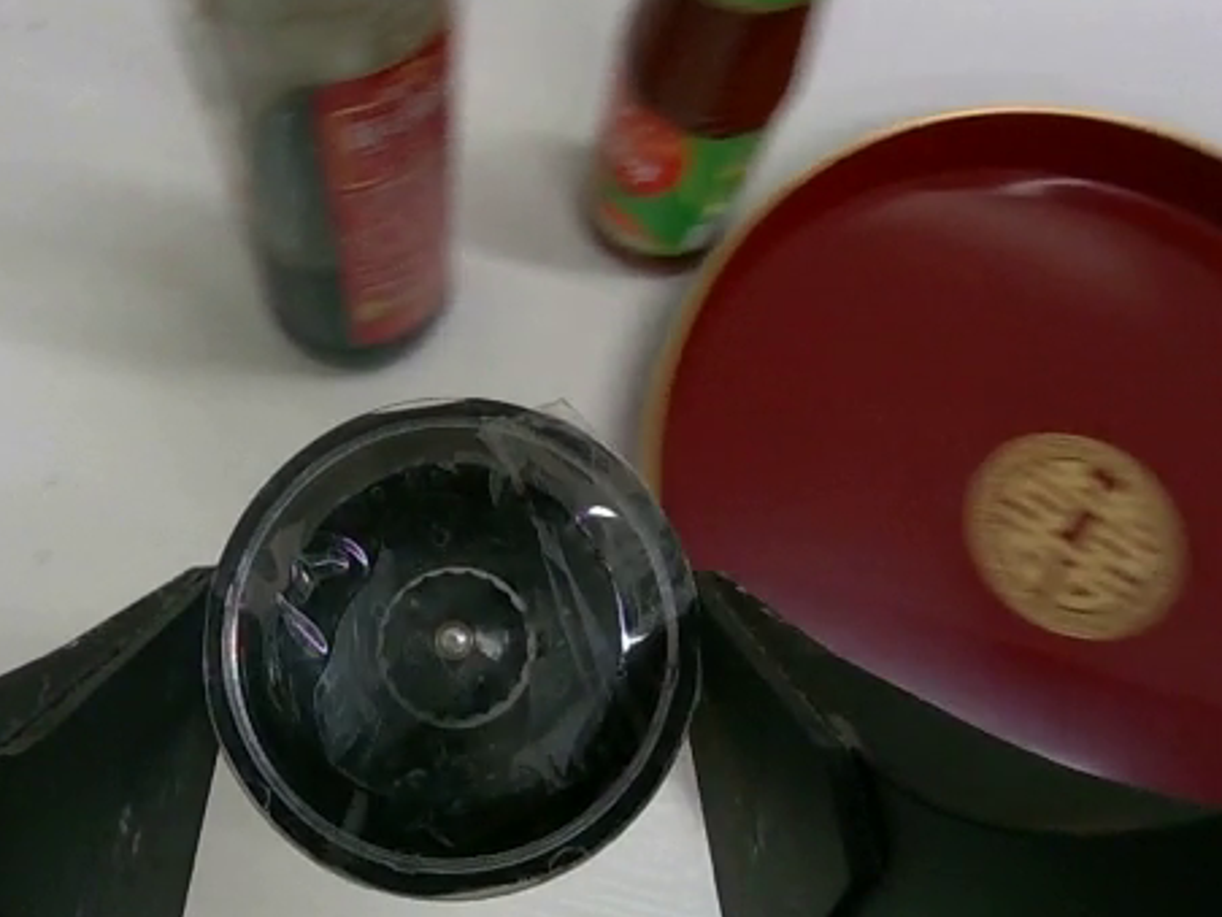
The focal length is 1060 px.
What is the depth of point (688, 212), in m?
0.332
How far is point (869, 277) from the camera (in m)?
0.374
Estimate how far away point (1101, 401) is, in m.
0.365
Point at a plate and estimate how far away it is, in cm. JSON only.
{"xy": [1009, 407], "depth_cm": 36.2}
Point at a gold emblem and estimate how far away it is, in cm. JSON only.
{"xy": [1077, 536], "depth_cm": 34.9}
